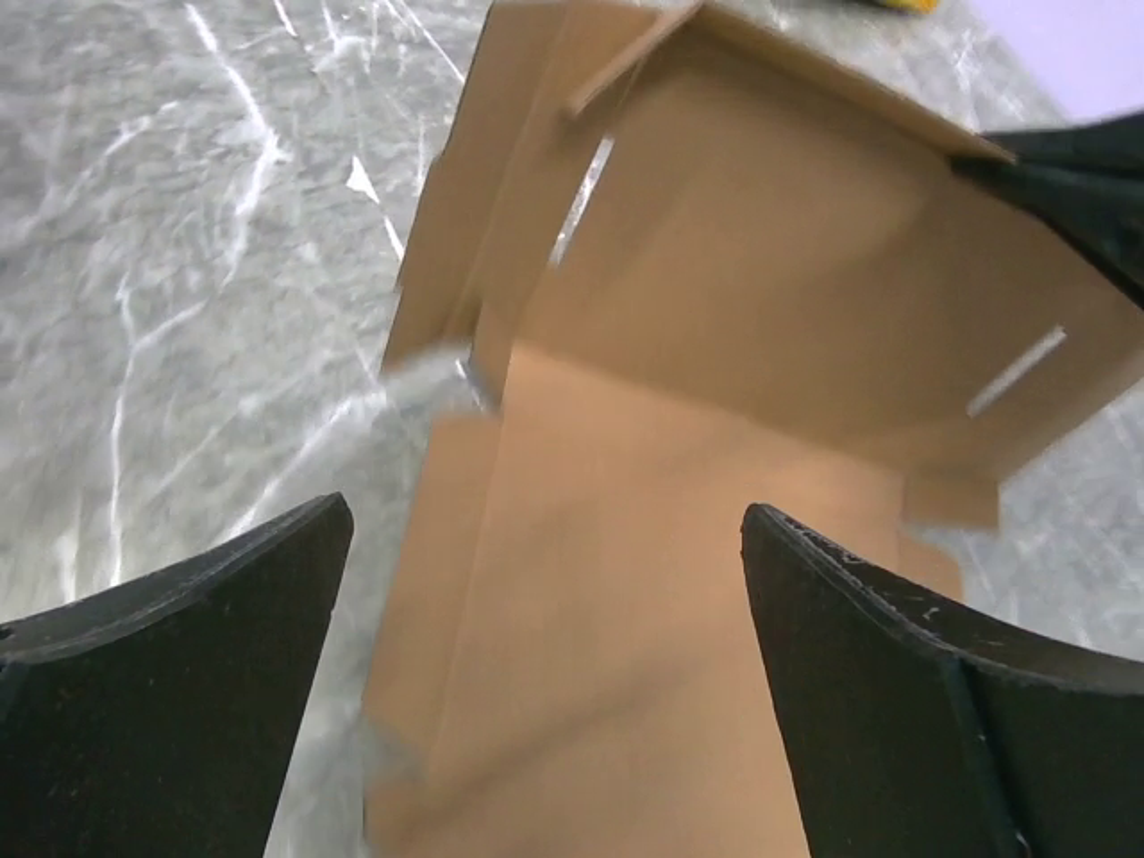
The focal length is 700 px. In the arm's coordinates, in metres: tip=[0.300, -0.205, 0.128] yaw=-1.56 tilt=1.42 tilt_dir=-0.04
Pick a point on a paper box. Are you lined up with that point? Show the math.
Paper box: pixel (783, 313)
Spot straight below the gripper: (448, 639)
Error right in the picture ≈ 0.103 m
Error up in the picture ≈ 0.116 m
Picture right, in the arm's axes = (cos(yaw), sin(yaw)) = (cos(-1.56), sin(-1.56)) = (0.011, -1.000)
Picture up, in the arm's axes = (-sin(yaw), cos(yaw)) = (1.000, 0.011)
Move = error right × picture right + error up × picture up = 0.103 × (0.011, -1.000) + 0.116 × (1.000, 0.011) = (0.117, -0.102) m
New position = tip + move = (0.300, -0.205) + (0.117, -0.102) = (0.417, -0.307) m
Distance to move = √(0.117² + (-0.102)²) = 0.155 m
Lined up (within 0.02 m)? 0.155 ≥ 0.02, so no
